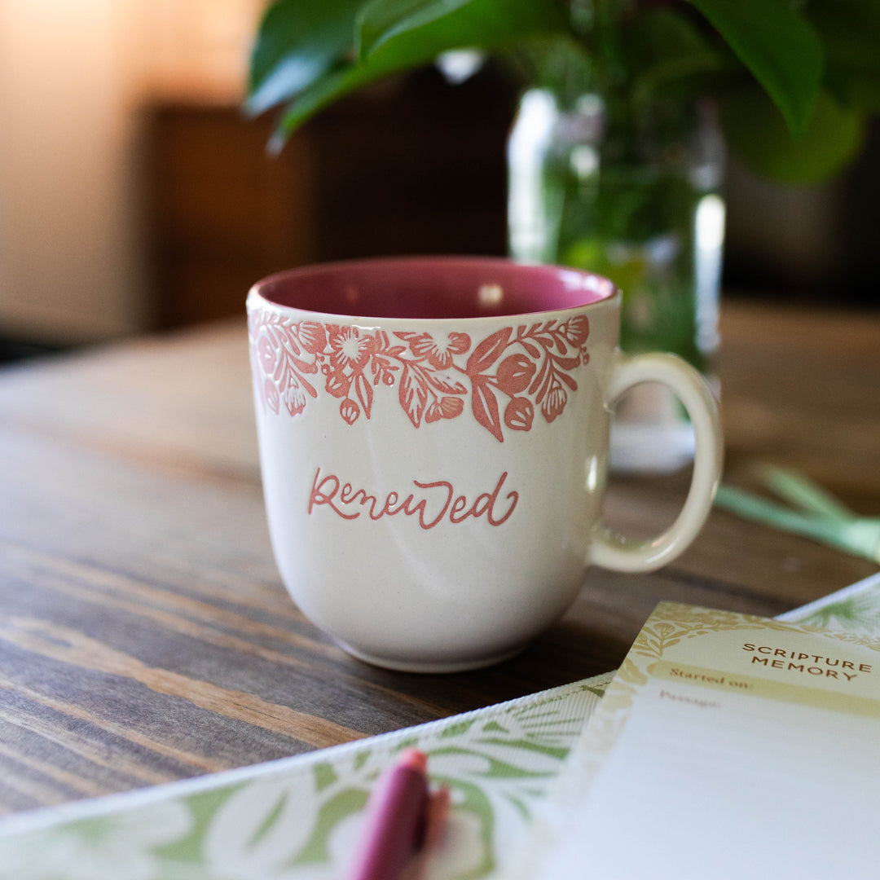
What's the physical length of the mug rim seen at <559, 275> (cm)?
about 10.2 cm
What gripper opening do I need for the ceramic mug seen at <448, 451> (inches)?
about 4.5 in
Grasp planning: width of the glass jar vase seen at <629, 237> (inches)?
about 3.0 in
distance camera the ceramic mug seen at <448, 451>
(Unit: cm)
about 35.7 cm
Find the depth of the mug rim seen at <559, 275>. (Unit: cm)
about 41.5 cm
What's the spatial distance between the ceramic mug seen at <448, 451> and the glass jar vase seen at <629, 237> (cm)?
about 20.4 cm
